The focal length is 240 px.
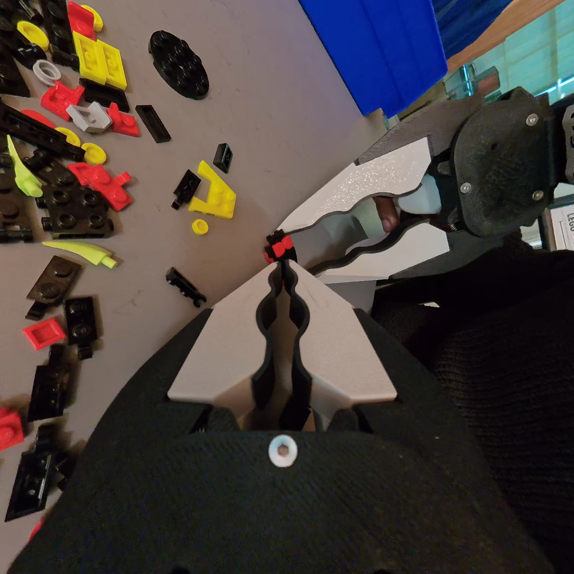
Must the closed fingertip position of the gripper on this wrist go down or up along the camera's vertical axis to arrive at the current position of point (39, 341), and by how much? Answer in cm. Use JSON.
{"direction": "down", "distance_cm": 3.2}

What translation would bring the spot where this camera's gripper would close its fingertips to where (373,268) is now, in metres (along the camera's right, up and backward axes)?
(0.057, -0.002, -0.006)

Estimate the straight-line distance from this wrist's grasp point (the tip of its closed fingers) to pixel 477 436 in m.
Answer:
0.17

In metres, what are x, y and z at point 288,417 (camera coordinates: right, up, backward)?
(0.001, -0.080, -0.147)

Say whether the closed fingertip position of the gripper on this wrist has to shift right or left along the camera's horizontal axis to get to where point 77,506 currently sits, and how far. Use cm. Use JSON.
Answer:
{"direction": "left", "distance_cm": 4.0}

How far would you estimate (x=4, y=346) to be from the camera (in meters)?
0.07

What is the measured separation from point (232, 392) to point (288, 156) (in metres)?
0.19

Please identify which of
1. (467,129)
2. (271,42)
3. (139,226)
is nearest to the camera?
(139,226)

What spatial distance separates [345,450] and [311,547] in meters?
0.02

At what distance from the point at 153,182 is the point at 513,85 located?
6.08m

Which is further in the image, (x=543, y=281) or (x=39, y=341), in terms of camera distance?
(x=543, y=281)

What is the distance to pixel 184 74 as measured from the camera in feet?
0.43

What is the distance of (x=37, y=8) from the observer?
9.2cm

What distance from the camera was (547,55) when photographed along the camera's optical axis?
12.304ft

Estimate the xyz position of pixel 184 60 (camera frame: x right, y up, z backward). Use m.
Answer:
(-0.057, 0.127, -0.135)

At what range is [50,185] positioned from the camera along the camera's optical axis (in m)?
0.08

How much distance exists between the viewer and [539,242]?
754 mm

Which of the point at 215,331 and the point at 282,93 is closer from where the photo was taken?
the point at 215,331

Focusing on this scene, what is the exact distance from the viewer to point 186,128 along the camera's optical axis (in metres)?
0.13

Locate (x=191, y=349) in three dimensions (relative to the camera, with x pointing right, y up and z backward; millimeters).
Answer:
(-31, -20, -78)

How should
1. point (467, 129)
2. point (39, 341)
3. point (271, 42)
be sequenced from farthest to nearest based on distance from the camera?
point (271, 42)
point (467, 129)
point (39, 341)

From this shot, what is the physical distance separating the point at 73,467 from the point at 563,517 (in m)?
0.22

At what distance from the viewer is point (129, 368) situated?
9.6 centimetres

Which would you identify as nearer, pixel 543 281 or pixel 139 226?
pixel 139 226

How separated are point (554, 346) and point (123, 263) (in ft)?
0.87

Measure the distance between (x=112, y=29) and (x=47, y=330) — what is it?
138 millimetres

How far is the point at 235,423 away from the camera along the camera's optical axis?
2.28 inches
